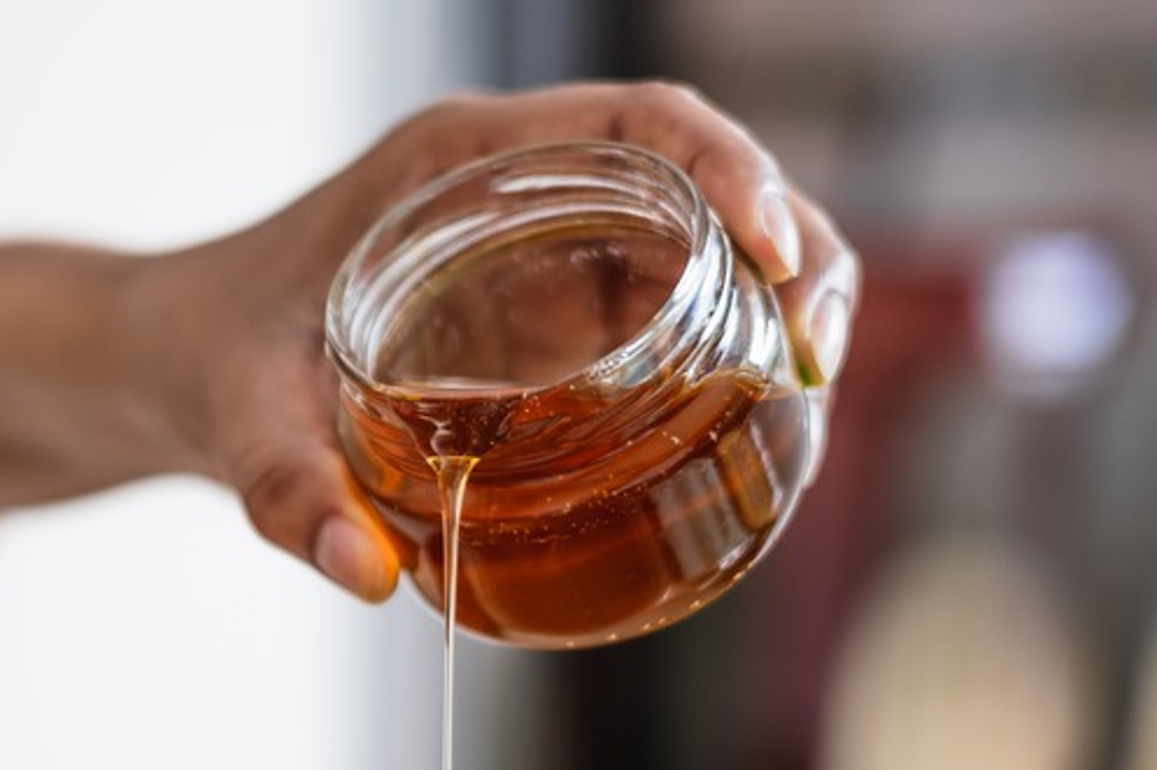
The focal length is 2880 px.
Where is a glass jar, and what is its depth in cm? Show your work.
Pixel: (569, 394)
Edge pixels: (448, 175), (690, 612)
Size in the image = √((690 - 448)² + (612 - 175)²) = 500 px
Physical size ≈ 8.0 cm
Distance = focal length × physical size / size in the image = 2880 × 8.0 / 500 = 46.1 cm
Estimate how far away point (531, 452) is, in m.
0.450
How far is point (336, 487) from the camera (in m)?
0.478
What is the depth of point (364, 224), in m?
0.507
